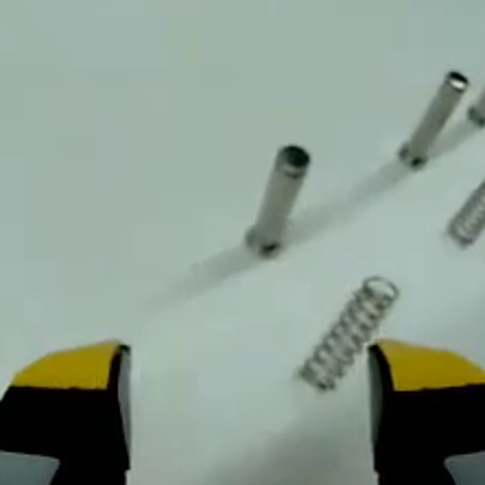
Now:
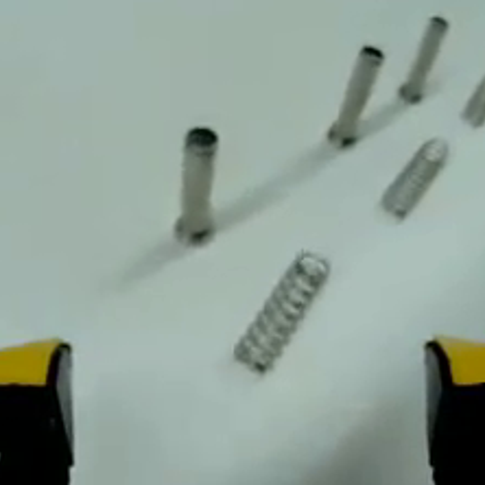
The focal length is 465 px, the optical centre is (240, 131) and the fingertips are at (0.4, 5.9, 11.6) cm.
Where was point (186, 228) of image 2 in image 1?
[257, 240]
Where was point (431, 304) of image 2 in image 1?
out of view
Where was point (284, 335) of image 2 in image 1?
[349, 357]
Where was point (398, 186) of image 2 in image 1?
[465, 214]
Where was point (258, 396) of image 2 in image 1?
[321, 414]
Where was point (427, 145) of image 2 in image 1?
out of view
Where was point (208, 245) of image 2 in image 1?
[278, 259]
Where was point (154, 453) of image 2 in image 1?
[212, 462]
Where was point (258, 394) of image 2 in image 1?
[321, 412]
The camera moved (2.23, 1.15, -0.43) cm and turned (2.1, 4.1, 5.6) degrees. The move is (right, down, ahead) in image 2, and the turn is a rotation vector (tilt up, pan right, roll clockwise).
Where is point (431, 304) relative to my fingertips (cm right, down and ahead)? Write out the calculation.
Match in image 1: out of view, so can't triangulate
Depth ≈ 18.3 cm
Right of the camera ≈ 8.4 cm
Down from the camera ≈ 7.7 cm
Offset = (right, down, depth) − fingertips = (8.4, 7.7, 18.3) − (0.4, 5.9, 11.6) = (8.0, 1.8, 6.7) cm
Between the fingers? no
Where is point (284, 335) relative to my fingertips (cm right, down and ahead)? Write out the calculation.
Match in image 1: (349, 357)
Lens distortion: too large to triangulate
Depth ≈ 16.8 cm
Right of the camera ≈ 1.7 cm
Down from the camera ≈ 8.0 cm
Offset = (right, down, depth) − fingertips = (1.7, 8.0, 16.8) − (0.4, 5.9, 11.6) = (1.3, 2.1, 5.2) cm
Between the fingers? no
